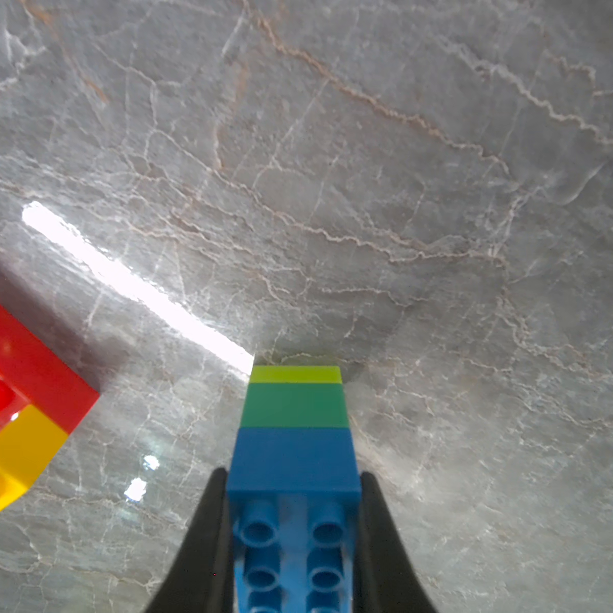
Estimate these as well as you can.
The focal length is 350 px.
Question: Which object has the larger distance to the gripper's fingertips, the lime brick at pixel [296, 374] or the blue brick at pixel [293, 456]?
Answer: The lime brick

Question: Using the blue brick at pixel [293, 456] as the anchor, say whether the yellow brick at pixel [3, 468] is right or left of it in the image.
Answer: Left

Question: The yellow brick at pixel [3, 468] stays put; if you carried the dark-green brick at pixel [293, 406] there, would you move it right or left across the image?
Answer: Left

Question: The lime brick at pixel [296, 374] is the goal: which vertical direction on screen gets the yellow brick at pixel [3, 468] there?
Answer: Up

